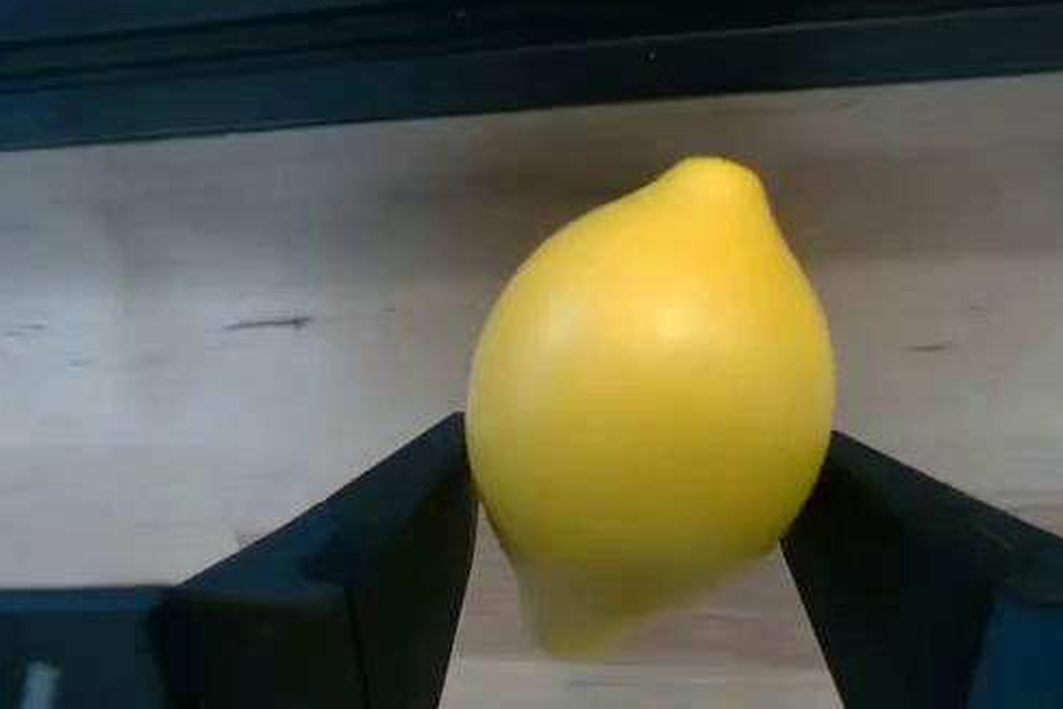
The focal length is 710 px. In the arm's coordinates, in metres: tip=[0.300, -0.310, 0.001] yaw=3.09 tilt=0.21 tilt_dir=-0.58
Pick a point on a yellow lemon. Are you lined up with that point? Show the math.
Yellow lemon: at (651, 407)
Going straight down, the gripper lands at: (633, 437)
Offset right in the picture ≈ 0.004 m
Offset up in the picture ≈ 0.016 m
Picture right, in the arm's axes = (cos(yaw), sin(yaw)) = (cos(3.09), sin(3.09)) = (-0.999, 0.052)
Picture up, in the arm's axes = (-sin(yaw), cos(yaw)) = (-0.052, -0.999)
Move = offset right * picture right + offset up * picture up = 0.004 * (-0.999, 0.052) + 0.016 * (-0.052, -0.999) = (-0.005, -0.016) m
Goal = tip + move = (0.300, -0.310) + (-0.005, -0.016) = (0.295, -0.326) m
Distance to move = sqrt((-0.005)^2 + (-0.016)^2) = 0.017 m
Lined up (within 0.02 m)? 0.017 < 0.02, so yes
